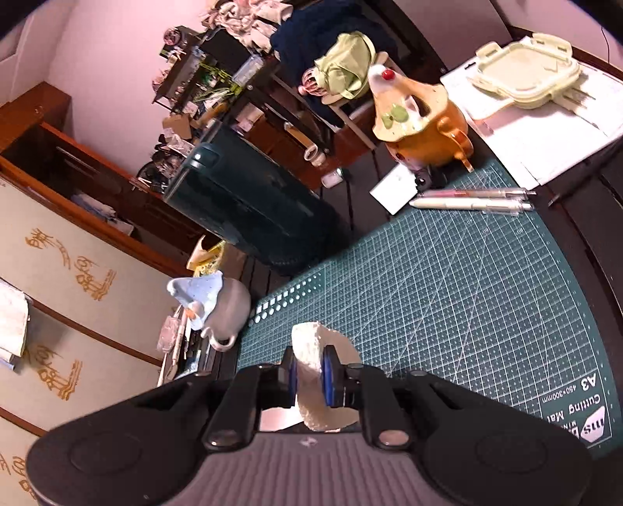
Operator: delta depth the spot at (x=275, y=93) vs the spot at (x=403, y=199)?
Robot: 1347 millimetres
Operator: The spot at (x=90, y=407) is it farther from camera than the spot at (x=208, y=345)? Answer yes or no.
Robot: Yes
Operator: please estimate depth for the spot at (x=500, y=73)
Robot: 240 millimetres
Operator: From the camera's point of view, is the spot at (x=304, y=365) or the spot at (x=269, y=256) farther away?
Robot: The spot at (x=269, y=256)
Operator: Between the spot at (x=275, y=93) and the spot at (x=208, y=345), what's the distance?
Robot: 1849 millimetres
